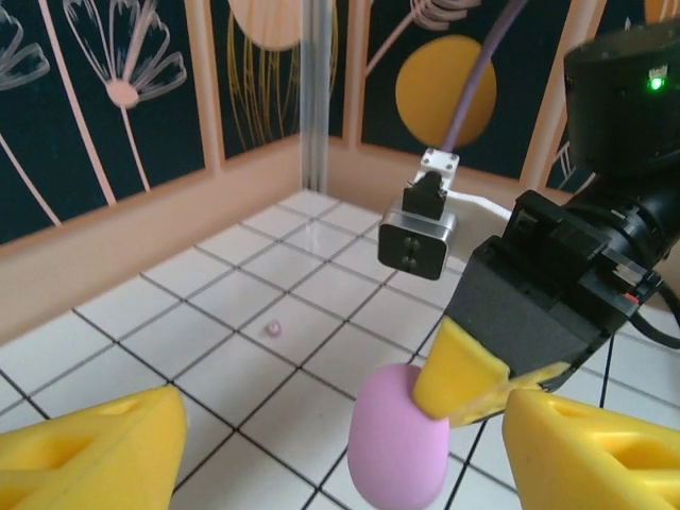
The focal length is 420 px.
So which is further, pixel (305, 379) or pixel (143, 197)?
Pixel (143, 197).

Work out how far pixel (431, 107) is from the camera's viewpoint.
73.3 centimeters.

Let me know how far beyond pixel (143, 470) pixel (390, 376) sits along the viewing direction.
11.1 centimeters.

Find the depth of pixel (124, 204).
57.5 centimeters.

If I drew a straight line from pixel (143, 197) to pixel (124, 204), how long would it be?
3.0 centimeters.

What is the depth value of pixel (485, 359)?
16.5 centimeters.

